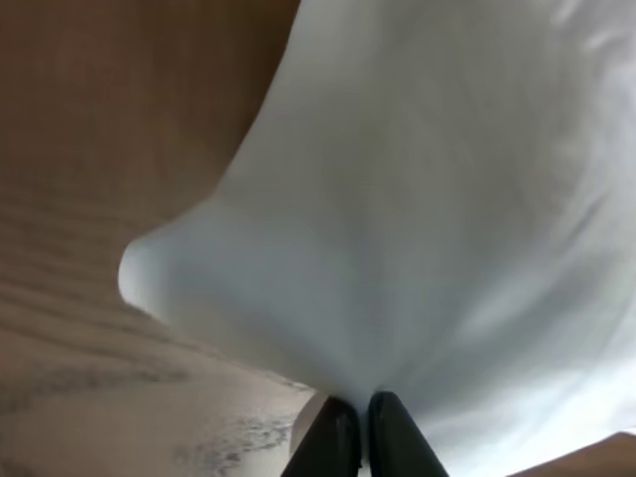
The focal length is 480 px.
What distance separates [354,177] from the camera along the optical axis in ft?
0.531

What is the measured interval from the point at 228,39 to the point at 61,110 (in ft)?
0.191

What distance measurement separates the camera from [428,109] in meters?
0.159

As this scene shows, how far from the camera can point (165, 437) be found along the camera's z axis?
180 millimetres

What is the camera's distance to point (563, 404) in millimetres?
171

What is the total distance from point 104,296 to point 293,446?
0.086 meters

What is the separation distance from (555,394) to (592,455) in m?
0.038

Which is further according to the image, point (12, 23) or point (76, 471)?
point (76, 471)

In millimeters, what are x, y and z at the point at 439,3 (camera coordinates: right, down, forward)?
(39, -76, 153)

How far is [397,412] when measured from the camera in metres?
0.081

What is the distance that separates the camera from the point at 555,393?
6.69 inches

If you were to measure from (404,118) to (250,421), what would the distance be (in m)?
0.121

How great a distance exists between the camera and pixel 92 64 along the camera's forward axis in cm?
16.1

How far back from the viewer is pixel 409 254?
0.538 feet

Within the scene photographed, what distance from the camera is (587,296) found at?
0.167 metres

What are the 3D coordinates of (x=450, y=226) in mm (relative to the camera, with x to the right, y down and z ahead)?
(46, -4, 164)

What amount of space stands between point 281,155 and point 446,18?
0.070 meters

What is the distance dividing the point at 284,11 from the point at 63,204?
97 mm

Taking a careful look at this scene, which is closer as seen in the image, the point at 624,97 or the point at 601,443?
the point at 624,97

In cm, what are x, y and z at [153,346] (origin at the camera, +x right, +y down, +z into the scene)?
(-5.7, 3.8, 17.5)
